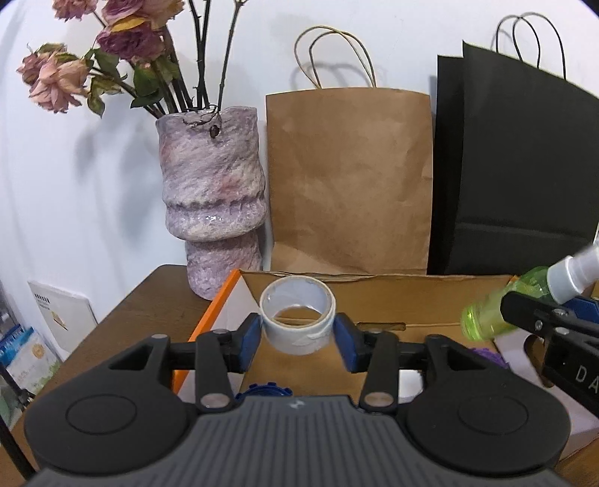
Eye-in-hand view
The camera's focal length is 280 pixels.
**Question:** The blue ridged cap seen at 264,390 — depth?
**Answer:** It's about 208 mm away.

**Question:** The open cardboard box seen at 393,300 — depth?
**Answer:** It's about 293 mm away.

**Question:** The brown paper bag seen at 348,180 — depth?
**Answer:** It's about 313 mm away.

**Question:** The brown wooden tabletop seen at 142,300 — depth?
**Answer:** It's about 359 mm away.

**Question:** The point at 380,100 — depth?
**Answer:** It's about 275 mm away.

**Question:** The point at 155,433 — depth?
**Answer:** It's about 43 mm away.

